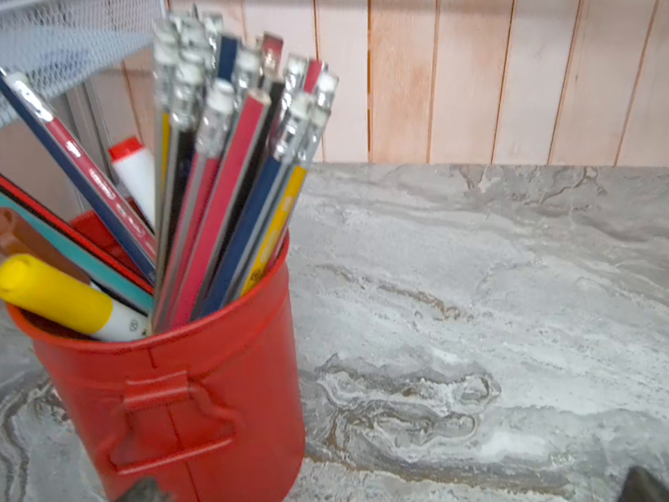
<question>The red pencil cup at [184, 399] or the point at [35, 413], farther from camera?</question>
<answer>the point at [35, 413]</answer>
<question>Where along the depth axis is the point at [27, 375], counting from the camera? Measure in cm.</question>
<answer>29.6 cm</answer>
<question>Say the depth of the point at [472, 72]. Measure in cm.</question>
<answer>44.6 cm</answer>
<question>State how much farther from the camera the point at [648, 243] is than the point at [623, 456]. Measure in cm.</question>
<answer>13.3 cm</answer>
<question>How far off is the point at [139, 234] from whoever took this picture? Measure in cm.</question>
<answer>18.1 cm</answer>
